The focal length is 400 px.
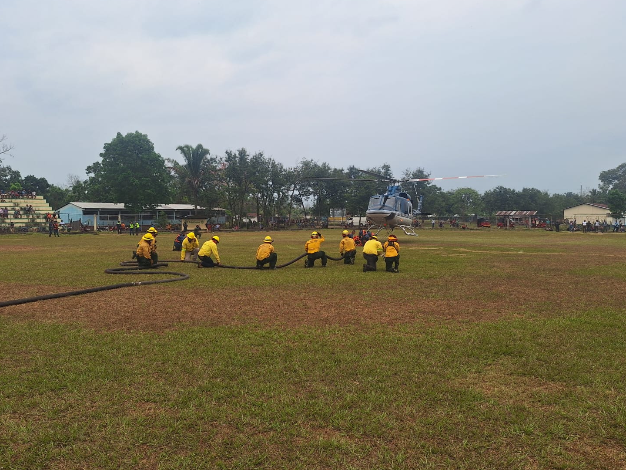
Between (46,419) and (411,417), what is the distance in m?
3.08

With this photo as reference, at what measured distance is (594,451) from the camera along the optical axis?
2.97 m

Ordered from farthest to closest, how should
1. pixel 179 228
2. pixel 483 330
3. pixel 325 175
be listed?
1. pixel 325 175
2. pixel 179 228
3. pixel 483 330

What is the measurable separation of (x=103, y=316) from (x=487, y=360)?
19.7 feet

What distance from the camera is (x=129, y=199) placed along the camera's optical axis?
4689 cm

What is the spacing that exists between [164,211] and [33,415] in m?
57.3

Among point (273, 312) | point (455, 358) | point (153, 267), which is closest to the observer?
point (455, 358)

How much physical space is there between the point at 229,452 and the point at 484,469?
5.88ft

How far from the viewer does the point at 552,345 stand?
17.2ft

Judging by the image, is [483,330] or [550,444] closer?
[550,444]

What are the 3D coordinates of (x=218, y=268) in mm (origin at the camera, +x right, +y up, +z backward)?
(-3097, -1084, -13188)

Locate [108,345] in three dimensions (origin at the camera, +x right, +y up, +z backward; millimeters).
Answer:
(-2684, -1444, -5267)

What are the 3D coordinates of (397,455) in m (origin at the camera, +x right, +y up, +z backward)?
(0.61, -1.59, -2.91)

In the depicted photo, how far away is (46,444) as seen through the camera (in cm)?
303

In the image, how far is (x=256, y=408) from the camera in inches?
140

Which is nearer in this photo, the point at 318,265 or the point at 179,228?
the point at 318,265

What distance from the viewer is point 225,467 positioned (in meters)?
2.79

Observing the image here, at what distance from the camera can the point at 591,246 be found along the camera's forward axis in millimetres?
23014

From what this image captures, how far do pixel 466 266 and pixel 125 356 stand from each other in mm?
11199

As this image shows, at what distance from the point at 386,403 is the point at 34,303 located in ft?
24.1

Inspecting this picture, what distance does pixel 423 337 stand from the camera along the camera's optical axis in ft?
18.4

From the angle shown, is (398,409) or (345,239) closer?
(398,409)

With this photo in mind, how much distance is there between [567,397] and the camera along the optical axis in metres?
3.79
